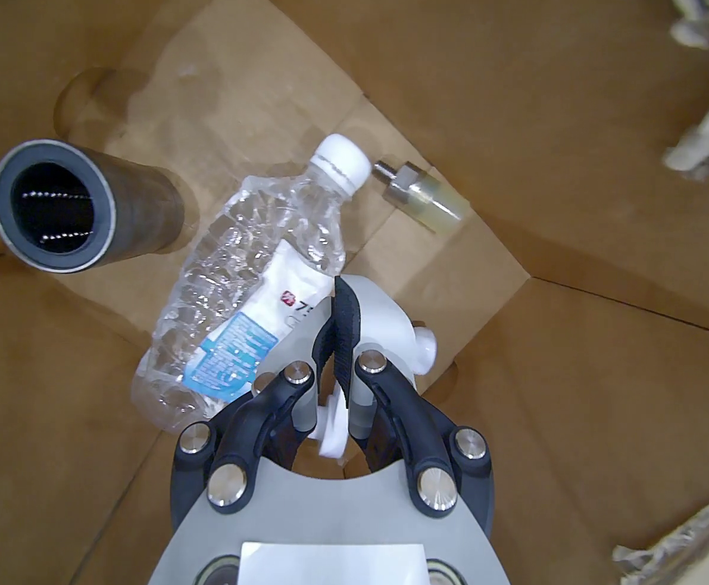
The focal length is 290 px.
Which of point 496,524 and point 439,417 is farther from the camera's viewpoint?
point 496,524

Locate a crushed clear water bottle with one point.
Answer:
[258,294]

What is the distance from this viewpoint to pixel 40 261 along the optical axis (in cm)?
10.4

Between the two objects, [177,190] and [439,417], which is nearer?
[439,417]

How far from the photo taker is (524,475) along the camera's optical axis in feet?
0.450

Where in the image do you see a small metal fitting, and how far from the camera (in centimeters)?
[422, 197], 16.9 centimeters

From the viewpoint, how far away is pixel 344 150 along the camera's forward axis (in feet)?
0.478

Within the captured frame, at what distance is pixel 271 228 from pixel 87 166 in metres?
0.074

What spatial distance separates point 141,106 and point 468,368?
26.5 cm

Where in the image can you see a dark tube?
(93, 212)

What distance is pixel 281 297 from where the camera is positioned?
0.471 feet

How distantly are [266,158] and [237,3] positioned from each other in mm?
85

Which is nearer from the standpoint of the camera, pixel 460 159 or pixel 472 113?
pixel 472 113

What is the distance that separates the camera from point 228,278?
141 mm

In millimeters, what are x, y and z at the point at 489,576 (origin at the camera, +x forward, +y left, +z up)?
(48, -24, -51)

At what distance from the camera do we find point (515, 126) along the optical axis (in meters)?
0.111

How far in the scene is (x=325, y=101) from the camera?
0.554 feet

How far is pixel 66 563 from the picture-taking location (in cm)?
8.2

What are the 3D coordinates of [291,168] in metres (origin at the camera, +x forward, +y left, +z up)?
(0.175, 0.042, 0.075)

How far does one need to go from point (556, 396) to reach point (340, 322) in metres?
0.128
